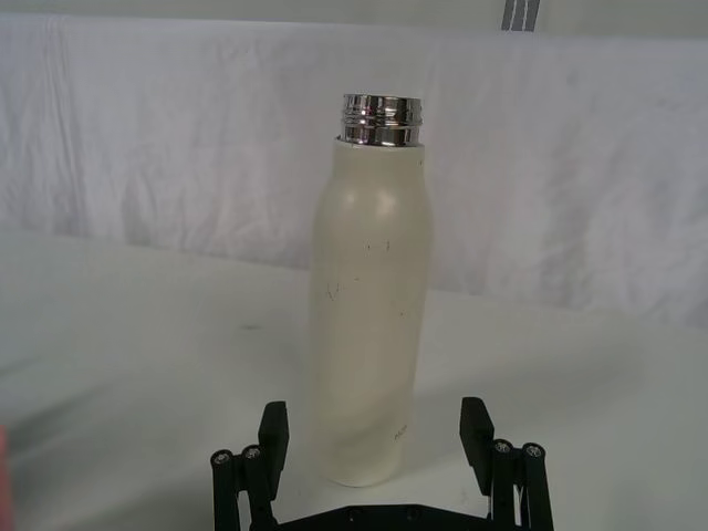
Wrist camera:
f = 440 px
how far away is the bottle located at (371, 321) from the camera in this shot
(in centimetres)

Depth: 22.2 centimeters.

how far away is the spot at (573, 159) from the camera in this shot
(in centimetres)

Depth: 53.3 centimeters.

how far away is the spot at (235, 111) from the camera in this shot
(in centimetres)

Depth: 58.9 centimeters.

